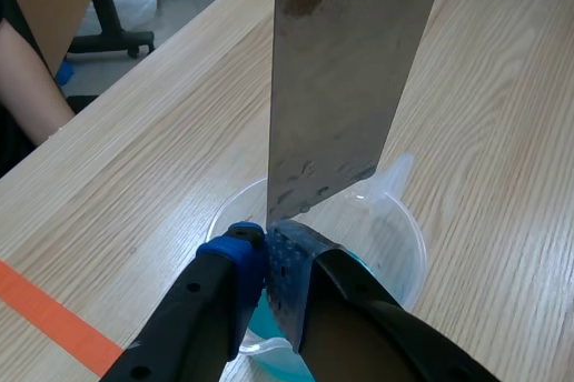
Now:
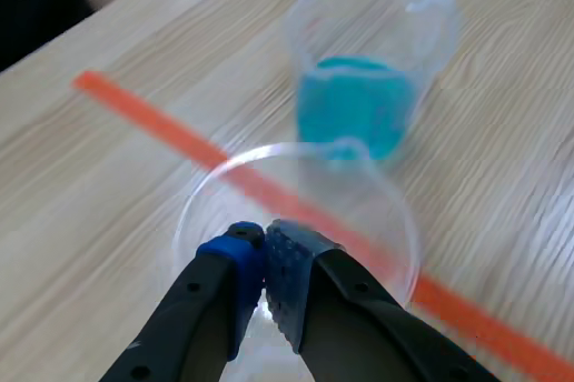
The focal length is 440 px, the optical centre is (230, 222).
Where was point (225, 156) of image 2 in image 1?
hidden
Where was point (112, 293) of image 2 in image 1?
out of view
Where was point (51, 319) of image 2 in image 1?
out of view
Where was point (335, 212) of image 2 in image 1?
out of view
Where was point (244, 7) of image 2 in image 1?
[173, 153]
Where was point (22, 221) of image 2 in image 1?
out of view
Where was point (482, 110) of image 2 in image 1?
[462, 278]
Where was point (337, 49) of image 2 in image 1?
hidden
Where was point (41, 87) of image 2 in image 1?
out of view
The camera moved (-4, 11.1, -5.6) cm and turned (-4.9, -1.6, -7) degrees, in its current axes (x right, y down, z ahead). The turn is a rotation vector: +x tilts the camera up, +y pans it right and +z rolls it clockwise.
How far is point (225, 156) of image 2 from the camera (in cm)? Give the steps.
Same point in image 1: hidden, so can't triangulate
Depth: about 31.2 cm
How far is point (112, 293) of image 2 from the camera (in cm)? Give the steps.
Same point in image 1: out of view, so can't triangulate
Depth: about 26.0 cm
